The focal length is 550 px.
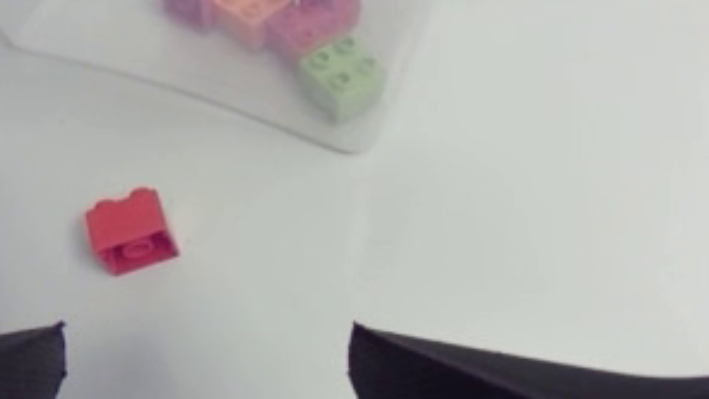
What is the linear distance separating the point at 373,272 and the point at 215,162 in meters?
0.091

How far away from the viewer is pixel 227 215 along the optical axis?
243 mm

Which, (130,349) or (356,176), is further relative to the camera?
(356,176)

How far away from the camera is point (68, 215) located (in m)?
0.233

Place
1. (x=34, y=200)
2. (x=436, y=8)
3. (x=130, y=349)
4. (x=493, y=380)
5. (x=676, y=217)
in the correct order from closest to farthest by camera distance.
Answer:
(x=493, y=380), (x=130, y=349), (x=34, y=200), (x=676, y=217), (x=436, y=8)

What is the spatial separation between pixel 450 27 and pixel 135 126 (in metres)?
0.188

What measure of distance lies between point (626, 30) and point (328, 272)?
0.268m

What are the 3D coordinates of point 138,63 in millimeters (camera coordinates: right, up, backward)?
(-108, 70, -257)

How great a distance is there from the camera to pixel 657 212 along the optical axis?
272 millimetres

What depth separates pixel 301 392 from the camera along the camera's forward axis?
21.3cm

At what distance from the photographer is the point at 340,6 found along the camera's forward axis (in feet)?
0.555

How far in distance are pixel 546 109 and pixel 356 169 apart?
11.8 cm

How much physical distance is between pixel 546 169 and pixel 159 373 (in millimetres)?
211

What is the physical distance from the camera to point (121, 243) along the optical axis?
199 millimetres

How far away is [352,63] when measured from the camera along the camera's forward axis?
19.8 centimetres

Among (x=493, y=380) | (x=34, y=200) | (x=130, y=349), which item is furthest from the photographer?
(x=34, y=200)

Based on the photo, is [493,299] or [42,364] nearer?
[42,364]

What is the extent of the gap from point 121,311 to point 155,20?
128 mm

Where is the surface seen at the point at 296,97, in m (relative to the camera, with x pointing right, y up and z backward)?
(-0.024, 0.044, -0.233)

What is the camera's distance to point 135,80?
0.271 meters

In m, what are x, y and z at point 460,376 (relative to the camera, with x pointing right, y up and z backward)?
(0.016, -0.024, -0.074)

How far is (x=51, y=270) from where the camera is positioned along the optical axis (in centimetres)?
22.0
